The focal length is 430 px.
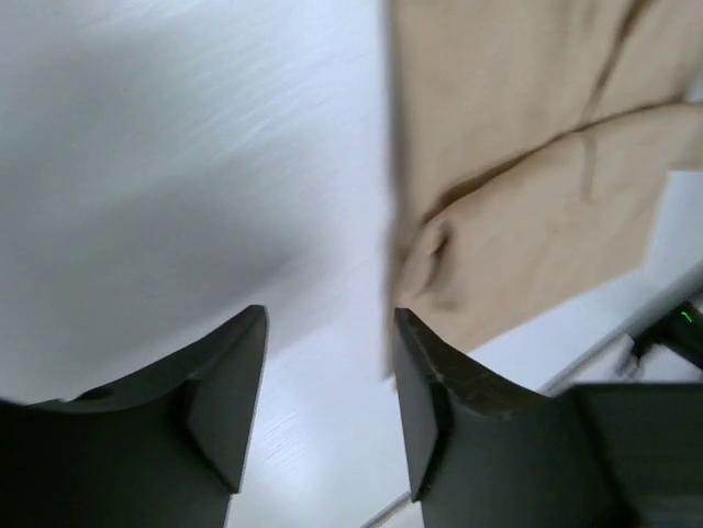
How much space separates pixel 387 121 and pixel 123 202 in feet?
0.332

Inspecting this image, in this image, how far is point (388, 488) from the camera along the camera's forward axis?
1.301ft

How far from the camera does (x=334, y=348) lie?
236 mm

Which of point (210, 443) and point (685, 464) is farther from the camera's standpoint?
point (210, 443)

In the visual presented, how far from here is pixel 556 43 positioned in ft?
0.630

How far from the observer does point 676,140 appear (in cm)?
27.3

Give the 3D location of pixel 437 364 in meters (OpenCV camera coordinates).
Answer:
(0.020, 0.021, 0.092)

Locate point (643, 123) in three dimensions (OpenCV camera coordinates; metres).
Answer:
(0.176, -0.085, 0.250)

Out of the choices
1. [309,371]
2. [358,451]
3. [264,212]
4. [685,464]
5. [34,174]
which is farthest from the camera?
[358,451]

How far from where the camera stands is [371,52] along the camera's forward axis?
151mm

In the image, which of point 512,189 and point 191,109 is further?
point 512,189

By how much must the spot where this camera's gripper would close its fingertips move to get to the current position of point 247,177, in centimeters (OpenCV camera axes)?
(-2.9, -4.9, 0.5)

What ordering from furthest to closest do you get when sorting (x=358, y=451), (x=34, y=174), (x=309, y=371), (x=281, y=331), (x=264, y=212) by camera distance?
(x=358, y=451), (x=309, y=371), (x=281, y=331), (x=264, y=212), (x=34, y=174)

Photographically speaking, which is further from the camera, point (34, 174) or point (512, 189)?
point (512, 189)

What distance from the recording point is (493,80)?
0.184 meters

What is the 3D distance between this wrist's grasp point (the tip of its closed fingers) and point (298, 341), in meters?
0.073

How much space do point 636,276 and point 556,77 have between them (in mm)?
308

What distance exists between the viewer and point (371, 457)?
1.110 ft

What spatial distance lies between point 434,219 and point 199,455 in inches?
6.35

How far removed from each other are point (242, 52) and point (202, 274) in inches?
3.18

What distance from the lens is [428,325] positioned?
24.6cm

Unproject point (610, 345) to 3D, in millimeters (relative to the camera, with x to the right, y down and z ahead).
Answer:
(318, 92, 508)

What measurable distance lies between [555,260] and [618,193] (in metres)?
0.059

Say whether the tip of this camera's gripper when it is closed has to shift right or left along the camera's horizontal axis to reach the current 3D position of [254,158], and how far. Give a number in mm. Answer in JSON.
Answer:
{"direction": "left", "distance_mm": 26}

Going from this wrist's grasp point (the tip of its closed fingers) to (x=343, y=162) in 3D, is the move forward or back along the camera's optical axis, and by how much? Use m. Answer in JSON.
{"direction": "forward", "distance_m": 0.022}

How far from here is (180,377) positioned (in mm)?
85

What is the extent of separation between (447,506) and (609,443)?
37 mm
